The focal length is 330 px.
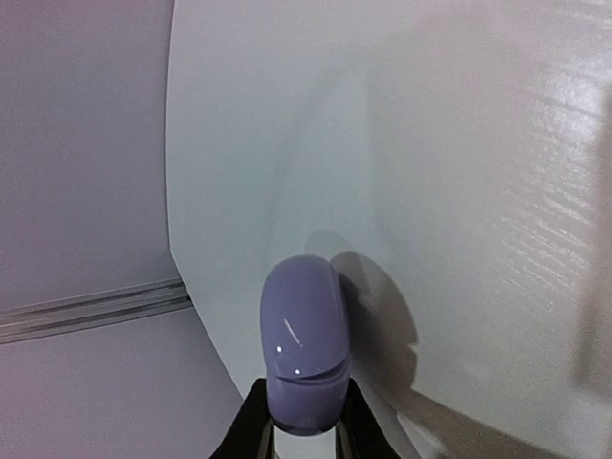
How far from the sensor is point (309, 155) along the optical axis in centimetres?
11.8

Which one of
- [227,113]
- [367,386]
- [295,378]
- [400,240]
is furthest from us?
[227,113]

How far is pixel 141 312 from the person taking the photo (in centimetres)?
37.3

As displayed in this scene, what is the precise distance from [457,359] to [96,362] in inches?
14.67

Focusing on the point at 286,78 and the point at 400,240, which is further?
the point at 286,78

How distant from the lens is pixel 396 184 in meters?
0.09

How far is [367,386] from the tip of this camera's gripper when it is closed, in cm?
3.0

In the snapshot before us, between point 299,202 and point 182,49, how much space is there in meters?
0.21

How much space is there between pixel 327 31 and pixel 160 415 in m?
0.34

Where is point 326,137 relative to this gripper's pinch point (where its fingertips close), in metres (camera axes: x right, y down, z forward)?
(0.007, -0.083, 0.016)

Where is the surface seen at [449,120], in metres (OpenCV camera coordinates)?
(0.034, -0.025, 0.069)

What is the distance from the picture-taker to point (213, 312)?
10.67 inches

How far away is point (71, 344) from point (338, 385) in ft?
1.27

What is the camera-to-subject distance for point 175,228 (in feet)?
1.13

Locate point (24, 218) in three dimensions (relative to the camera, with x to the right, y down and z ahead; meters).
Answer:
(-0.309, -0.007, 0.268)

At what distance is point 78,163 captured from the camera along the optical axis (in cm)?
28.4

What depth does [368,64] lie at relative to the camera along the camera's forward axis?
0.09m

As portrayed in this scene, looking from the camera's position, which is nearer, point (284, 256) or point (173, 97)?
point (284, 256)

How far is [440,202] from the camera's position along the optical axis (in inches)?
2.96

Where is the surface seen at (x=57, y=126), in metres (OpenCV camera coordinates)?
(-0.249, -0.099, 0.254)

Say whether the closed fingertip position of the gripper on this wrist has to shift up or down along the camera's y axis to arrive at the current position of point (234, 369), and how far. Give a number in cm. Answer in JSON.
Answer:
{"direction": "down", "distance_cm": 7.1}

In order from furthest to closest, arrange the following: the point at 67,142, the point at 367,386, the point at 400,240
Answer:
1. the point at 67,142
2. the point at 367,386
3. the point at 400,240

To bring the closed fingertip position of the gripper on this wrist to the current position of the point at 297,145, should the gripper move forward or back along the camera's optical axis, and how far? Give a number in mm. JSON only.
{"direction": "forward", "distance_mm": 31}

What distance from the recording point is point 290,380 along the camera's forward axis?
2.65 inches

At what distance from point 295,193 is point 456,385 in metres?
0.09

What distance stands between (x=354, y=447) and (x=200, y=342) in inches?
13.18

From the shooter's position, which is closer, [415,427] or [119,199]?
[415,427]
